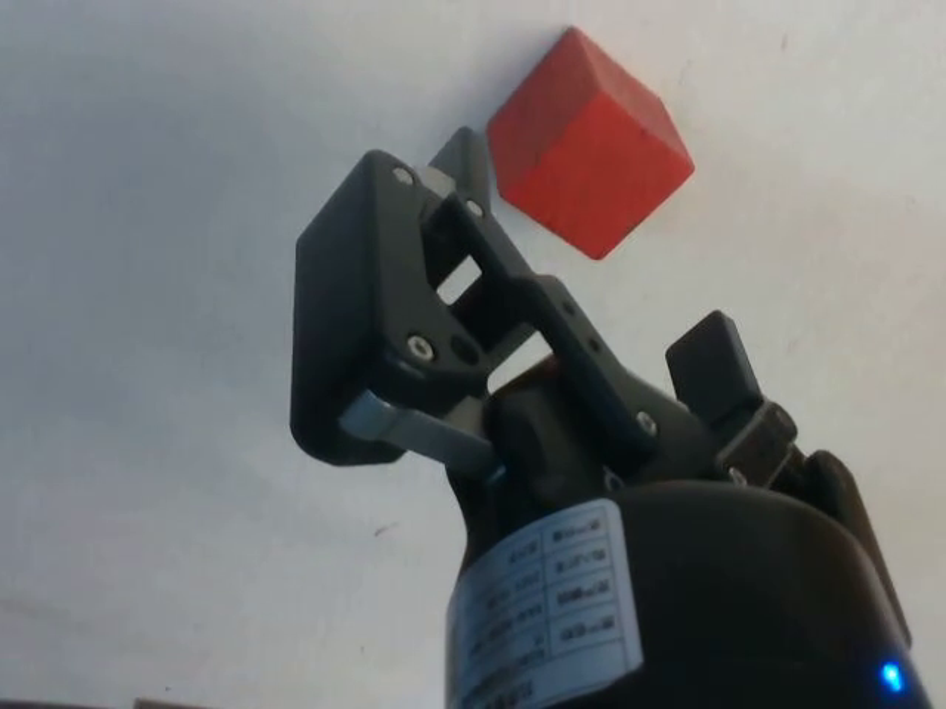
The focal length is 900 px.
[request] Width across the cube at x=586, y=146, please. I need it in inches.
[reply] About 2.7 inches.
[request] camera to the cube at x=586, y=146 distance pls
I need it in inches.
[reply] About 11.6 inches.
